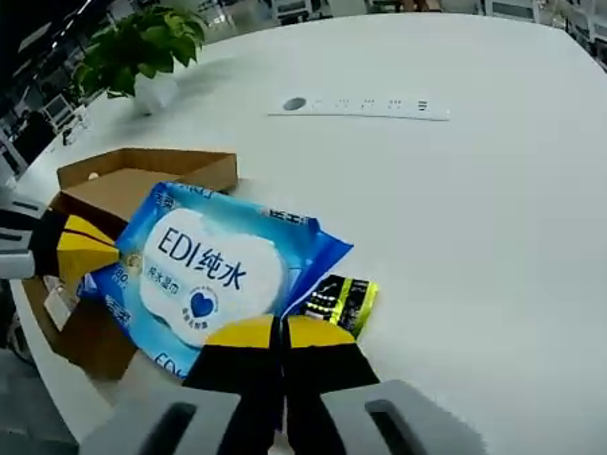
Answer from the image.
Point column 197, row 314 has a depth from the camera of 14 centimeters.
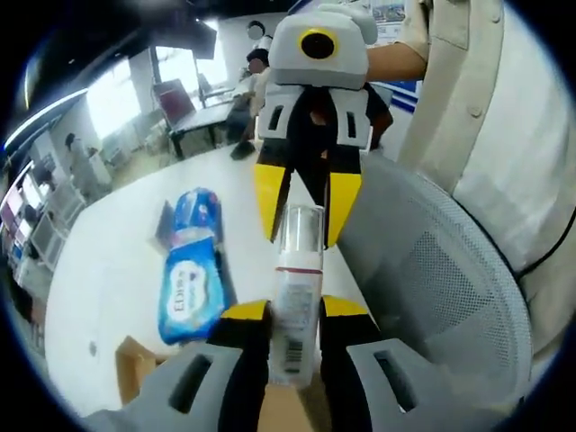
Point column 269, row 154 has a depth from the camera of 12 centimeters.
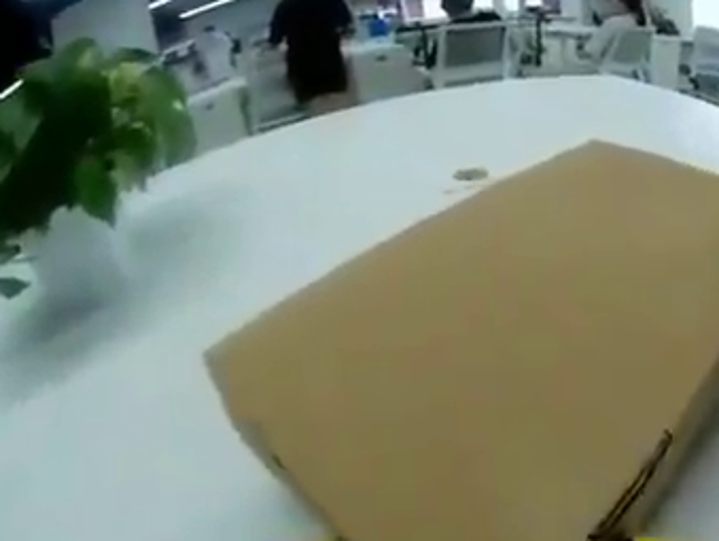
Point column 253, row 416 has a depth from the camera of 14 centimeters.
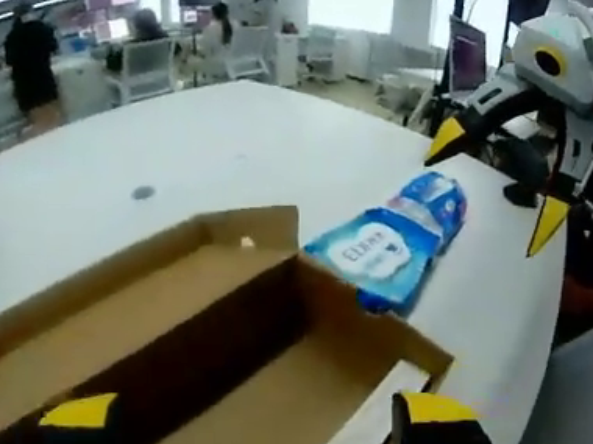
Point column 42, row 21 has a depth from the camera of 160 centimeters.
